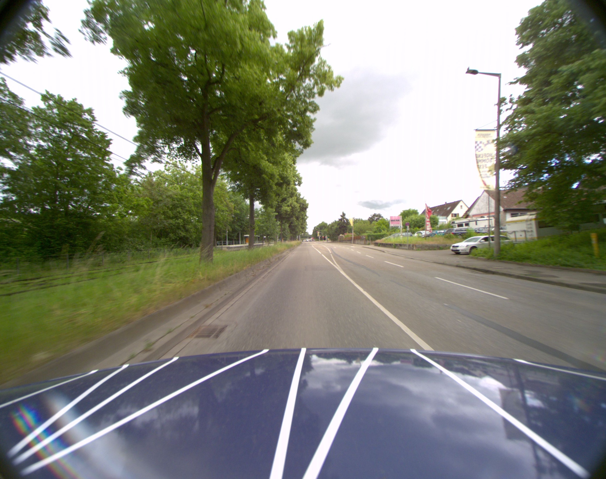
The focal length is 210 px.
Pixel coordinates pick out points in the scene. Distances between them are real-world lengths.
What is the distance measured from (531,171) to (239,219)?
52.0 meters

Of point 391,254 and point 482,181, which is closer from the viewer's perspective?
point 482,181

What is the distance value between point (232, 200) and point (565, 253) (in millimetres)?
56799

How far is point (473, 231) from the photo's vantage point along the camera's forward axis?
78.9 ft

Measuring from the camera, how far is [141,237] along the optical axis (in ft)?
79.0

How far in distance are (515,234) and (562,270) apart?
11.2 m

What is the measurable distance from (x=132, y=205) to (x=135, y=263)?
605 centimetres

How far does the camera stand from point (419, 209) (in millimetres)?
78966

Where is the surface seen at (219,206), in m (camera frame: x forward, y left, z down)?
(39.67, 15.83, -6.57)

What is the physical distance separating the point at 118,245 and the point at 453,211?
270 ft

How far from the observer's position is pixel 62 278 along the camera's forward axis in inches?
459

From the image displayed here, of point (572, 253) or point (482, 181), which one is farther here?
point (482, 181)

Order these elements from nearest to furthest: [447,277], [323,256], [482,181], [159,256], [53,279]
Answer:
[447,277]
[53,279]
[482,181]
[323,256]
[159,256]

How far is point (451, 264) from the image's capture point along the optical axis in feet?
39.6

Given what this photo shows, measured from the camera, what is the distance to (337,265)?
42.6 feet

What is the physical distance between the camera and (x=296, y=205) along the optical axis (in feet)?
98.8

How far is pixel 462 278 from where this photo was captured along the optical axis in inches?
339

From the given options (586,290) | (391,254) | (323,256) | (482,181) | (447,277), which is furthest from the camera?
(391,254)

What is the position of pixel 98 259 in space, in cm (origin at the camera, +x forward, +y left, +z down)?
(1780, 1721, 147)

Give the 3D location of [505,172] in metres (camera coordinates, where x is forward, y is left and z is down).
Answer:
(13.71, -12.95, -4.47)

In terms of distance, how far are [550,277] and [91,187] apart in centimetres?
2698

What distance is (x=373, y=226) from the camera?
2628 inches

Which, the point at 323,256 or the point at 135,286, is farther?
the point at 323,256
